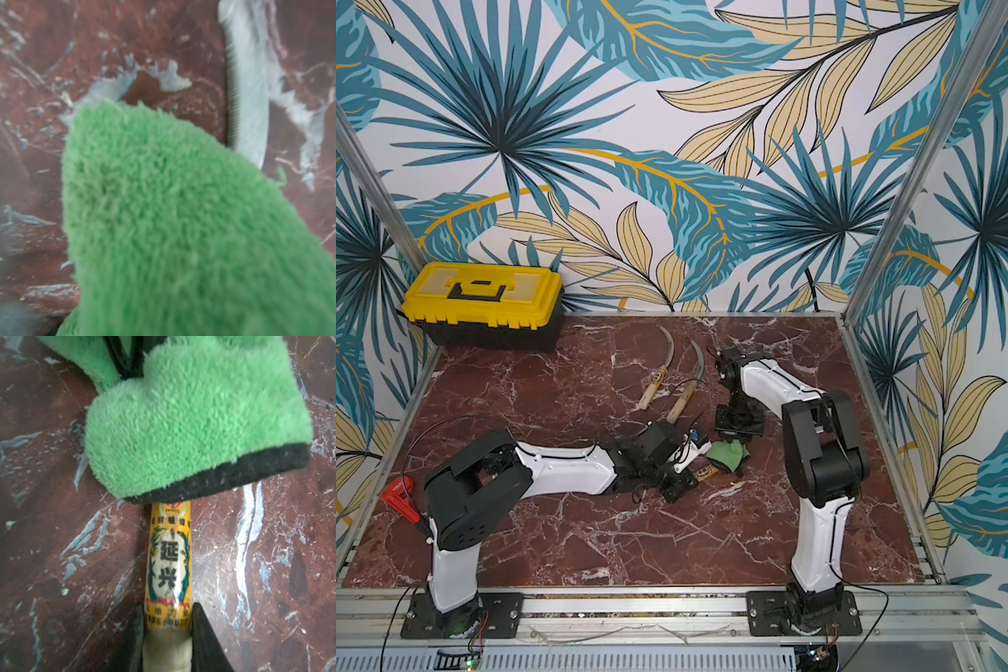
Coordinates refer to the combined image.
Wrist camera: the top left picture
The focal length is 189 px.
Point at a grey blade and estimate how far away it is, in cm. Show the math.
Pixel: (249, 96)
Endpoints: (227, 85), (268, 82)
Apparent span = √((268 − 227)² + (85 − 82)²) = 41 px
Actual span ≈ 1.4 cm
Depth = focal length × actual span ÷ apparent span = 189 × 1.4 ÷ 41 = 6.5 cm
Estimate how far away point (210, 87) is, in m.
0.068
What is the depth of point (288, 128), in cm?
7.6
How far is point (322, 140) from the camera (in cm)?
7.8
